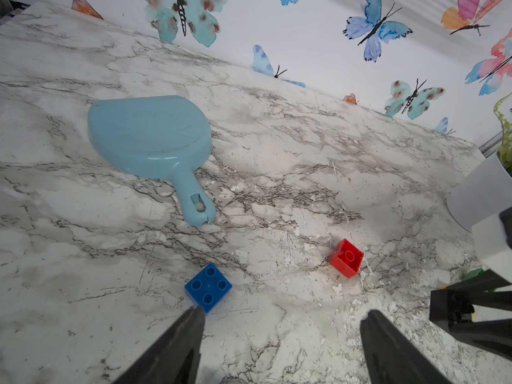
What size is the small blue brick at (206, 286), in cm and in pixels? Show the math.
Actual span ≈ 3.1 cm
Endpoints: (196, 275), (219, 300)
Span in pixels = √((219 − 196)² + (300 − 275)²) = 34 px
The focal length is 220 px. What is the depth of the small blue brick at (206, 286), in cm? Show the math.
Distance = focal length × actual span ÷ span in pixels = 220 × 3.1 ÷ 34 = 20.1 cm
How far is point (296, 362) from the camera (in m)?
0.212
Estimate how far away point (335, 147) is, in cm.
42.0
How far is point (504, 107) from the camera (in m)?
0.585
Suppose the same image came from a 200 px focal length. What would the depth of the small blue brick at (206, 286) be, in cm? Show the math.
Distance = focal length × actual span ÷ span in pixels = 200 × 3.1 ÷ 34 = 18.2 cm
